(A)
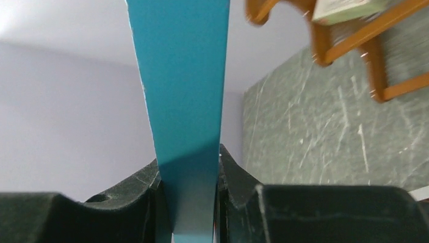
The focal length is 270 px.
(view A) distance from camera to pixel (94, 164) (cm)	81.5
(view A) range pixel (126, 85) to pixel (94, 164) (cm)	28.9
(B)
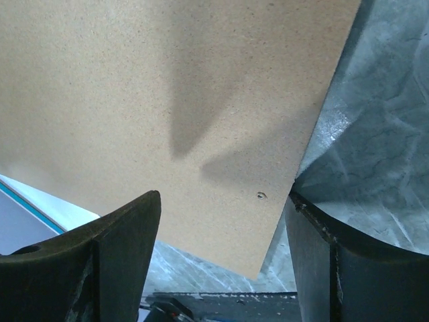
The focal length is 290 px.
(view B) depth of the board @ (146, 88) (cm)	13.4
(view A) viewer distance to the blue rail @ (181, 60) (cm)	6.7
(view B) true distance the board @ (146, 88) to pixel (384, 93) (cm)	9.7
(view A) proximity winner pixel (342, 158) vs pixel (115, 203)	pixel (115, 203)
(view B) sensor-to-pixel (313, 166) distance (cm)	12.3
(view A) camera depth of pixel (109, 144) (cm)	84.9
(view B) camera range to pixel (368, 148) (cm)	10.2
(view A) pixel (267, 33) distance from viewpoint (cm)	72.8
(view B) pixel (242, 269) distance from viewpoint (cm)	23.5
